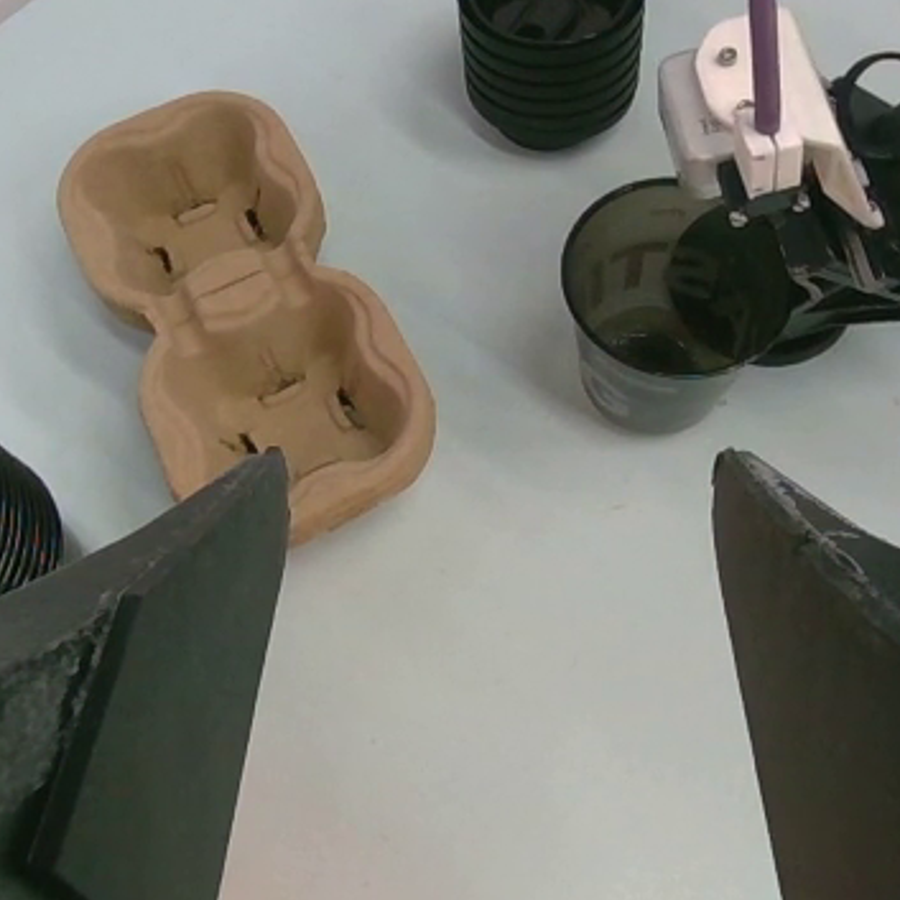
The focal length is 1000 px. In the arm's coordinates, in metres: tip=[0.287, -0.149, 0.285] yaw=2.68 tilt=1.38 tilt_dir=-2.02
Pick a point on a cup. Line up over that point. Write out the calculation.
Cup: pixel (679, 291)
Going straight down, the gripper lands at: (525, 740)
Gap right in the picture ≈ 0.063 m
Gap up in the picture ≈ 0.156 m
Picture right, in the arm's axes = (cos(yaw), sin(yaw)) = (cos(2.68), sin(2.68)) = (-0.895, 0.445)
Picture up, in the arm's axes = (-sin(yaw), cos(yaw)) = (-0.445, -0.895)
Move = gap right · picture right + gap up · picture up = 0.063 · (-0.895, 0.445) + 0.156 · (-0.445, -0.895) = (-0.126, -0.112) m
New position = tip + move = (0.287, -0.149) + (-0.126, -0.112) = (0.161, -0.261) m
Length of the move = √((-0.126)² + (-0.112)²) = 0.169 m
Lined up to begin with (within 0.02 m)? 0.169 ≥ 0.02, so no
